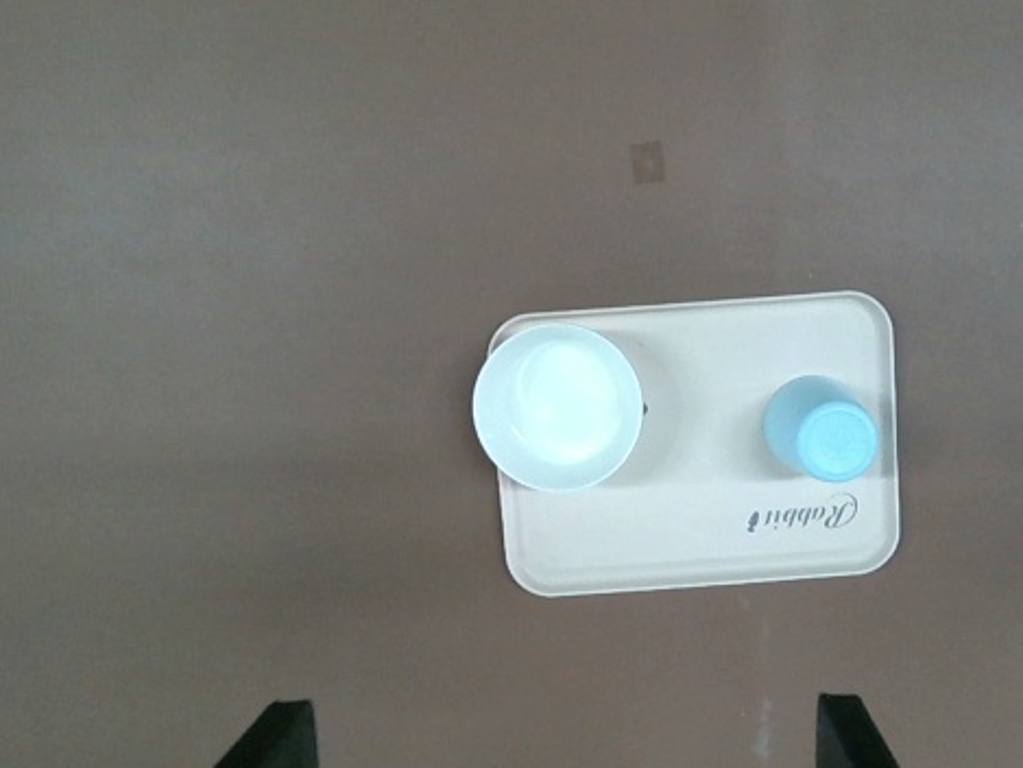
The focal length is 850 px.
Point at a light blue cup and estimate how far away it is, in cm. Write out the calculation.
Position in the image: (819, 428)
Opposite edges: (788, 464), (854, 398)
Size in pixels = √((854 - 788)² + (464 - 398)²) = 93 px
Physical size ≈ 6.3 cm
Distance = focal length · physical size / size in pixels = 850 · 6.3 / 93 = 57.6 cm
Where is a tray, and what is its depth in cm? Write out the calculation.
Position in the image: (701, 509)
Opposite edges: (688, 305), (707, 586)
Size in pixels = √((707 - 688)² + (586 - 305)²) = 282 px
Physical size ≈ 21.9 cm
Distance = focal length · physical size / size in pixels = 850 · 21.9 / 282 = 66.0 cm
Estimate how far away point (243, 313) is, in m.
0.641
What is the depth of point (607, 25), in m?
0.617
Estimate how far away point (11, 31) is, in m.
0.617
